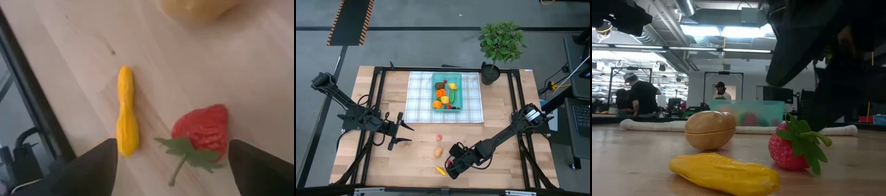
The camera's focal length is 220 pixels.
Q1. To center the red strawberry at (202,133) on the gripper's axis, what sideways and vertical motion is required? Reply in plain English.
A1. The in-plane displacement between the gripper axis and the red strawberry at (202,133) amounts to 15 millimeters right and 0 millimeters up.

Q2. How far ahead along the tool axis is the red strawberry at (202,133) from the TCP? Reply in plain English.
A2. The fingertips would draw even with the red strawberry at (202,133) after a forward move of 14 millimeters.

